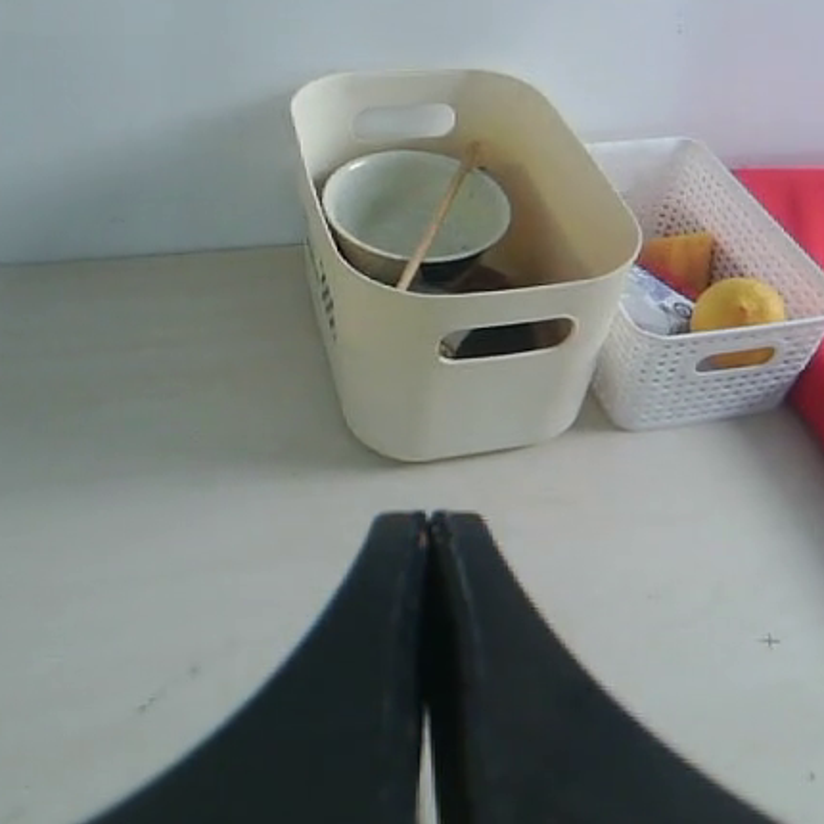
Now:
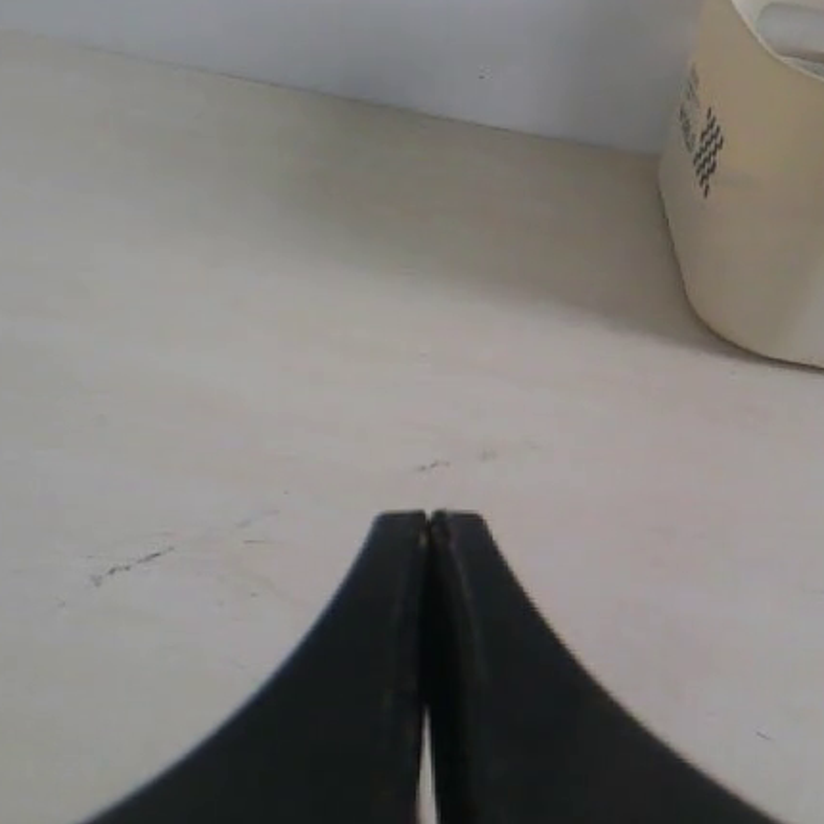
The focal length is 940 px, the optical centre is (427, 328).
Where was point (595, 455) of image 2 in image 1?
[285, 627]
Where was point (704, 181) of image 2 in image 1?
[331, 325]
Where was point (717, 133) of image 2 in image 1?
[328, 292]
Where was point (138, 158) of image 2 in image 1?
out of view
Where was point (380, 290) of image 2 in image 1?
[72, 511]
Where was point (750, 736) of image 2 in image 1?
out of view
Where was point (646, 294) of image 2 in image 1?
[312, 422]
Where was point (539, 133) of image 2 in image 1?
[195, 249]
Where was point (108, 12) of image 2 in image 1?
out of view
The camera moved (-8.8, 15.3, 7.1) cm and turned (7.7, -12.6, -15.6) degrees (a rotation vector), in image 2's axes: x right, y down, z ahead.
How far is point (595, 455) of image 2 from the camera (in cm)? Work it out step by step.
In image 1: (285, 627)
Lens distortion: small
Corrected for the turn = (285, 627) rotated by (-7.7, 12.6, 15.6) degrees = (394, 741)
Disparity in y = 741 − 455 = 286 px
Pixels from centre = 741 − 328 = 413 px
Depth = (focal length × move down − pixels from centre × move ahead) / disparity = (940 × 15.3 − 413 × 7.1) / 286 = (14382 − 2932.3) / 286 = 11449.7 / 286 = 40.0 cm
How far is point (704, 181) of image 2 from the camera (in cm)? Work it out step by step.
In image 1: (331, 325)
Lens distortion: small
Corrected for the turn = (331, 325) rotated by (-7.7, 12.6, 15.6) degrees = (523, 453)
Disparity in y = 453 − 181 = 272 px
Pixels from centre = 453 − 328 = 125 px
Depth = (focal length × move down − pixels from centre × move ahead) / disparity = (940 × 15.3 − 125 × 7.1) / 272 = (14382 − 887.5) / 272 = 13494.5 / 272 = 49.6 cm
